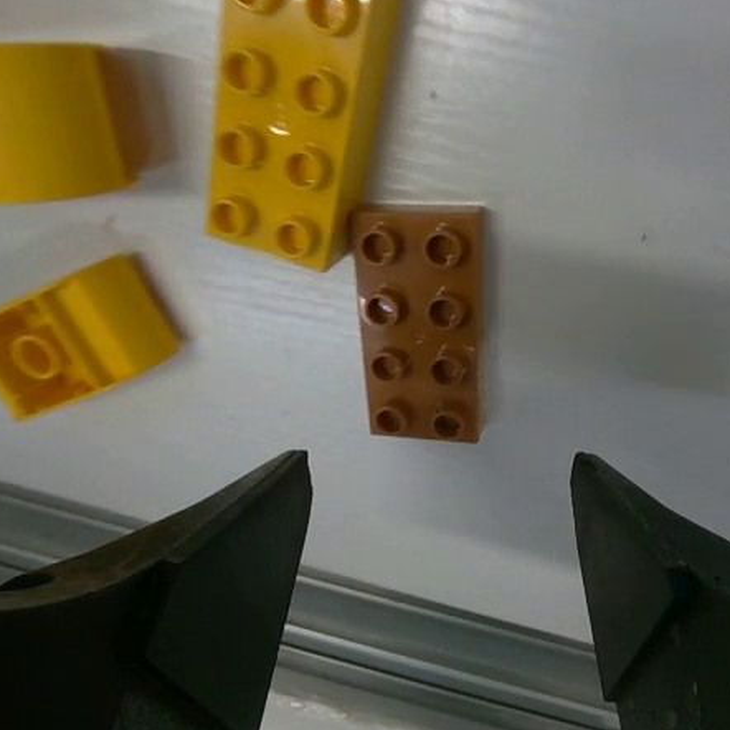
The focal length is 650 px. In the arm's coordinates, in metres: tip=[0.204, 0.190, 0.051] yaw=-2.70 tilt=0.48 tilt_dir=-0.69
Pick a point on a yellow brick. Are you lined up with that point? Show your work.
Yellow brick: at (298, 119)
Spot straight below the gripper: (466, 411)
Error right in the image ≈ -0.035 m
Error up in the image ≈ 0.073 m
Image right, in the arm's axes = (cos(yaw), sin(yaw)) = (cos(-2.70), sin(-2.70)) = (-0.904, -0.427)
Image up, in the arm's axes = (-sin(yaw), cos(yaw)) = (0.427, -0.904)
Move = error right × image right + error up × image up = -0.035 × (-0.904, -0.427) + 0.073 × (0.427, -0.904) = (0.063, -0.051) m
Target = tip + move = (0.204, 0.190) + (0.063, -0.051) = (0.267, 0.139) m
Length of the move = √(0.063² + (-0.051)²) = 0.081 m
Lined up (within 0.02 m)? 0.081 ≥ 0.02, so no
